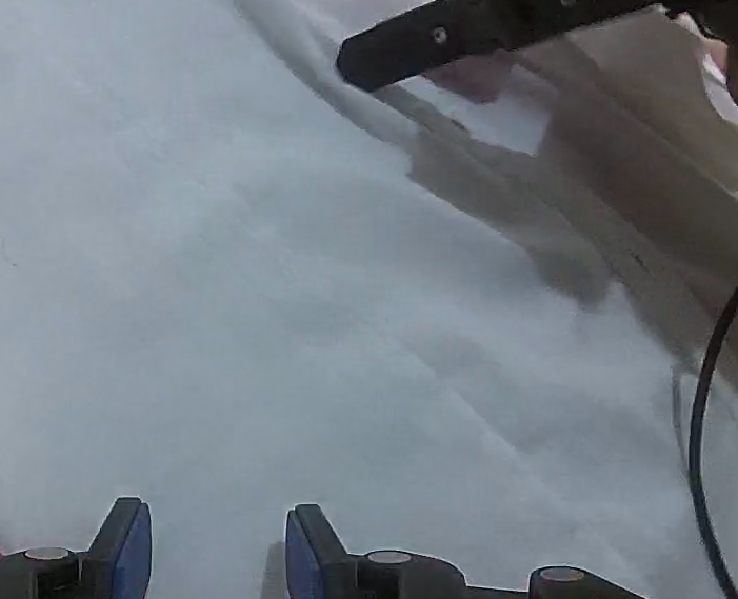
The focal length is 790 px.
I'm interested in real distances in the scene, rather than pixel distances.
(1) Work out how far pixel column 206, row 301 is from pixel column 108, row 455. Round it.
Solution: 4 cm.
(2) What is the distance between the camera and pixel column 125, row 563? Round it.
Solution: 11 cm.
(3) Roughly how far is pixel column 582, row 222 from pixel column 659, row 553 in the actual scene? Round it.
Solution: 11 cm.
